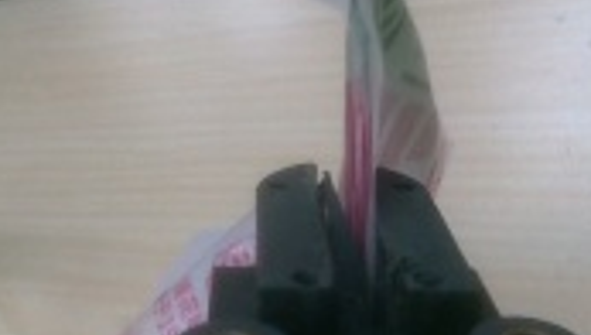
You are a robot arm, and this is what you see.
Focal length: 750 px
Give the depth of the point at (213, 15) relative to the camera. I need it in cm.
roughly 48.3 cm
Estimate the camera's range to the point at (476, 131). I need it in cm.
roughly 30.5 cm
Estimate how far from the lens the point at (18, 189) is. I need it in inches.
roughly 15.1 in
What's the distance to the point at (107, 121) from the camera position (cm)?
roughly 41.5 cm
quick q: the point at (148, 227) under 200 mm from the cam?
no
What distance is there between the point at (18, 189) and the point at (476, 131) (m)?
roughly 0.233 m
